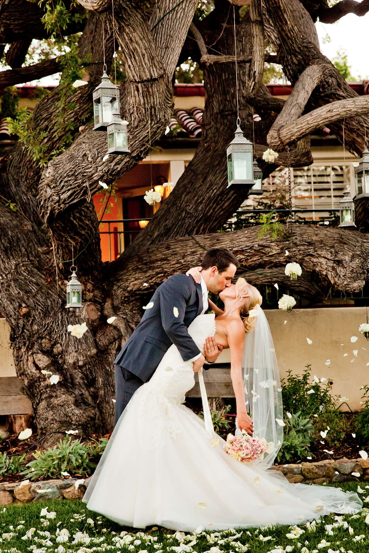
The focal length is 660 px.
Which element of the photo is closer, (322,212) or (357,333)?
(357,333)

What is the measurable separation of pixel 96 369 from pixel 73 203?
2.00 meters

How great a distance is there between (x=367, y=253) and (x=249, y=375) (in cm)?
238

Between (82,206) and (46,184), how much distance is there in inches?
23.9

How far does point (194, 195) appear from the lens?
849 cm

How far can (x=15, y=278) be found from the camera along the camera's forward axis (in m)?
7.73

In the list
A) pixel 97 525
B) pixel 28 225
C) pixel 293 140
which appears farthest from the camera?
pixel 28 225

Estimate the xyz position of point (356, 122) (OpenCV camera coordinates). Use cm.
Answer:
(215, -192, 827)

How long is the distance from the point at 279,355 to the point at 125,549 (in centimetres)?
507

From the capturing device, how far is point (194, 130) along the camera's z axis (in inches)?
458

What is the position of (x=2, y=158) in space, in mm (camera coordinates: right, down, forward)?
(-2366, -1530, 8703)

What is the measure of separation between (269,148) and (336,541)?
4333 millimetres

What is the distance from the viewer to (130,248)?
8503 mm

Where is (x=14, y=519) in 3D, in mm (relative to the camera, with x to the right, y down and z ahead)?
(-1466, 2104, 5645)

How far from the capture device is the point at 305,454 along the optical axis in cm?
693

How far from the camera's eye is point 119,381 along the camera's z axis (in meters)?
5.51

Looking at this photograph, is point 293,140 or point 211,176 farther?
point 211,176

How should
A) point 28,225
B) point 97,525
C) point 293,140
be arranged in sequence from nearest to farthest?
point 97,525 < point 293,140 < point 28,225

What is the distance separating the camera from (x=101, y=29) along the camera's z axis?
8.24 meters

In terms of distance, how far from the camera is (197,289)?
5441mm

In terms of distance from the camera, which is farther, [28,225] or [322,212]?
[322,212]

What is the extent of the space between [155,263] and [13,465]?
9.00 ft

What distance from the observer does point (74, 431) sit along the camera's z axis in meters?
7.12
